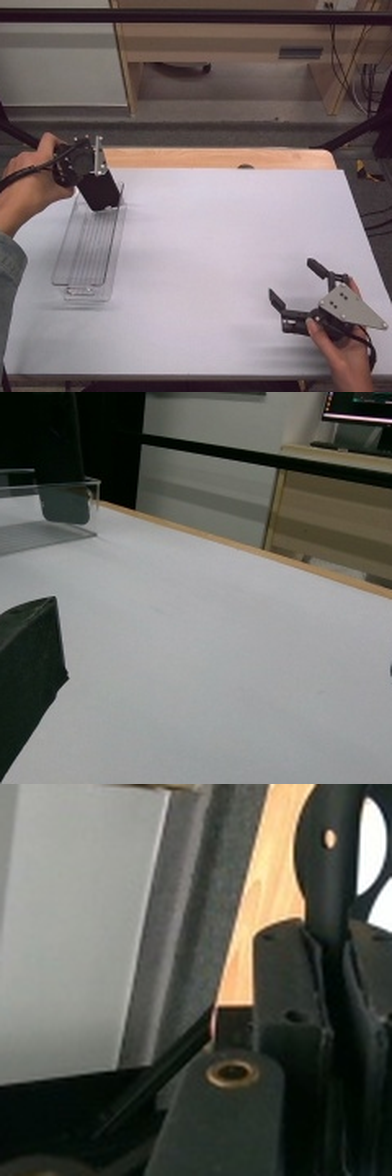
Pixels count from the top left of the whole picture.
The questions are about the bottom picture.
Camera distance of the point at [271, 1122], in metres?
The point at [271, 1122] sits 0.064m from the camera.

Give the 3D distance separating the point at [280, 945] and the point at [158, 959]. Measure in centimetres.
The vector from the point at [280, 945] to the point at [158, 959] has a length of 147.3cm.

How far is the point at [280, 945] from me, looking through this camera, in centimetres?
The z-distance from the camera to the point at [280, 945] is 10.1cm.

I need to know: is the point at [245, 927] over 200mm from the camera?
Yes

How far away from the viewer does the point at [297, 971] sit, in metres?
Along the camera's viewing axis, the point at [297, 971] is 0.092m out.

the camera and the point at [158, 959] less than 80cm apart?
No

